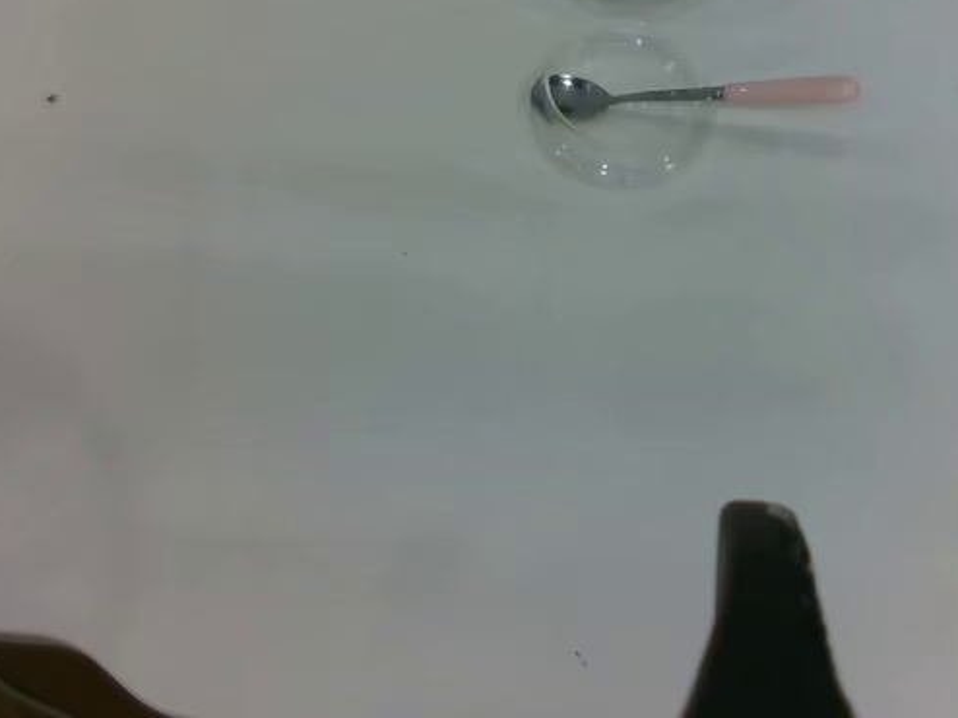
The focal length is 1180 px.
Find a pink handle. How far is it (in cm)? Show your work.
Pixel: (838, 88)
Edge pixels: (724, 95), (859, 88)
Span in pixels = √((859 − 724)² + (95 − 88)²) = 135 px
True span ≈ 6.1 cm
Distance = focal length × true span ÷ span in pixels = 1180 × 6.1 ÷ 135 = 53.3 cm
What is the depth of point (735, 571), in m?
0.108
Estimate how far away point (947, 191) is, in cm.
54.2
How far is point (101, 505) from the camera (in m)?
0.457
